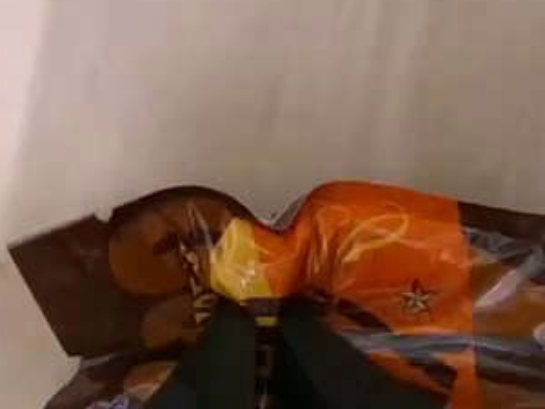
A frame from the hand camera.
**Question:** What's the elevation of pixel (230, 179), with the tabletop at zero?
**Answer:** roughly 0.000 m

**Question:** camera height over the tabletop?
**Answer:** roughly 0.118 m

